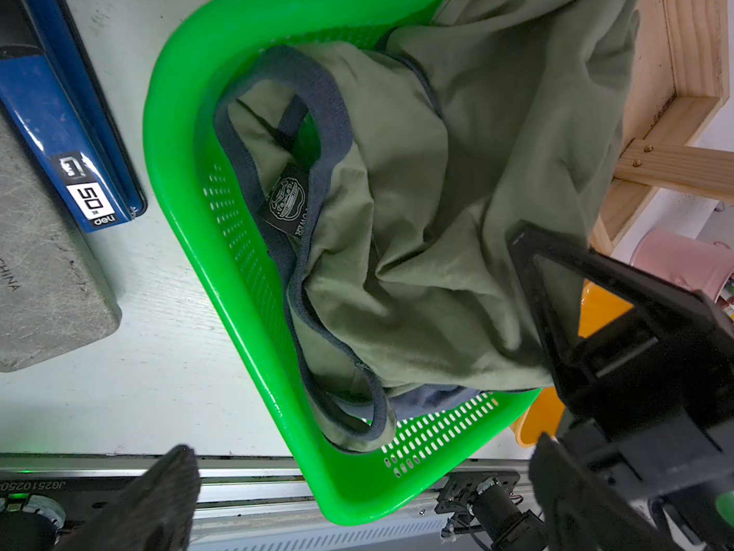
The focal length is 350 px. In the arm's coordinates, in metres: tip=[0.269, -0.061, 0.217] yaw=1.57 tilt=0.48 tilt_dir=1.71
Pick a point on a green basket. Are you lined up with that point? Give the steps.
Green basket: pixel (351, 3)
Going straight down, the gripper lands at: (252, 250)
Gap right in the image ≈ 0.049 m
Gap up in the image ≈ 0.123 m
Image right, in the arm's axes = (cos(yaw), sin(yaw)) = (cos(1.57), sin(1.57)) = (0.001, 1.000)
Image up, in the arm's axes = (-sin(yaw), cos(yaw)) = (-1.000, 0.001)
Move = gap right × image right + gap up × image up = 0.049 × (0.001, 1.000) + 0.123 × (-1.000, 0.001) = (-0.123, 0.049) m
Goal = tip + move = (0.269, -0.061) + (-0.123, 0.049) = (0.146, -0.012) m
Length of the move = √((-0.123)² + 0.049²) = 0.132 m
Lined up (within 0.02 m)? 0.132 ≥ 0.02, so no
